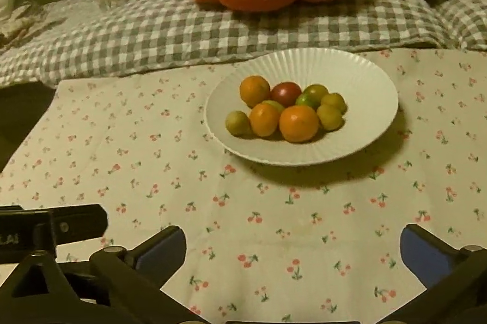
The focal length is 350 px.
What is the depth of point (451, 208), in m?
0.293
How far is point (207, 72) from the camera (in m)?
0.509
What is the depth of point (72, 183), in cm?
36.9
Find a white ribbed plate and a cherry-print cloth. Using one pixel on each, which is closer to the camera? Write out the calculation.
White ribbed plate: pixel (366, 88), depth ≈ 39.5 cm
Cherry-print cloth: pixel (474, 161), depth ≈ 33.0 cm
Comparison: 33.0 < 39.5
Closer: cherry-print cloth
